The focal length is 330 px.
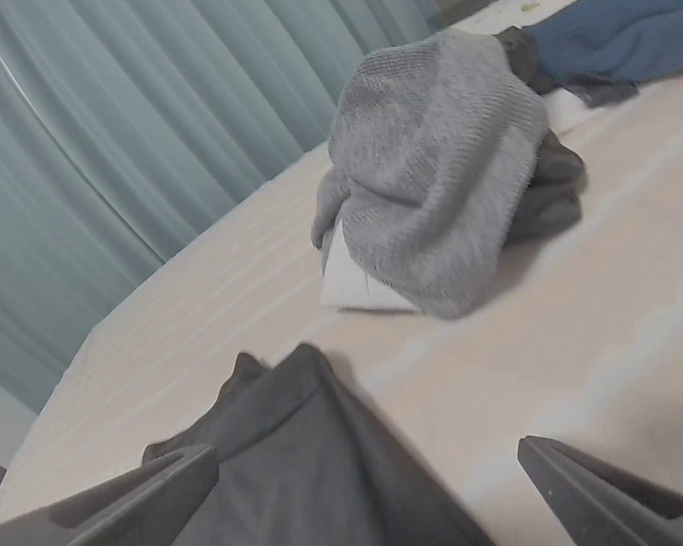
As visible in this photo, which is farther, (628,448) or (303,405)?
(303,405)

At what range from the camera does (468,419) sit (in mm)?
127

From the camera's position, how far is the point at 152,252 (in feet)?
4.77

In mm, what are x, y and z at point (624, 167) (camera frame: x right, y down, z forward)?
(193, -75, 177)

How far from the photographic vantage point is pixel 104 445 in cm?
32.7

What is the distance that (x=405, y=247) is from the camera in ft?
0.51

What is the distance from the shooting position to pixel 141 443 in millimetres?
280

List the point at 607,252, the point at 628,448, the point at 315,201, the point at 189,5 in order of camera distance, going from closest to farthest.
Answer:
1. the point at 628,448
2. the point at 607,252
3. the point at 315,201
4. the point at 189,5

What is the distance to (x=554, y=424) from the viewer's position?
0.342ft

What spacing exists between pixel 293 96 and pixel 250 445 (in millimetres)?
1396

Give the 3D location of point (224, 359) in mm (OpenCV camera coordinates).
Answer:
(-112, 82, 304)

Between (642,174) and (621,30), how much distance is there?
7.40 inches

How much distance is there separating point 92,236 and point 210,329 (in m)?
1.44

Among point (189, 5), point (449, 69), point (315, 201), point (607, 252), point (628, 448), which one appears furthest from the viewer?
point (189, 5)

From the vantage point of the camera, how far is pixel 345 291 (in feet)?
0.72

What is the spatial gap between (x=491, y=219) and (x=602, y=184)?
0.379ft

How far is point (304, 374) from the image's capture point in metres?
0.18

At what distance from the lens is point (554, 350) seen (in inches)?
4.96

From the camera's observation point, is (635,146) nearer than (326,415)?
No

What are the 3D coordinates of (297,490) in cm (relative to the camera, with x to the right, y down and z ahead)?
(-2.1, 10.0, 13.6)

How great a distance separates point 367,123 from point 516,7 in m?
0.64

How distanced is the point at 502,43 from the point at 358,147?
135mm
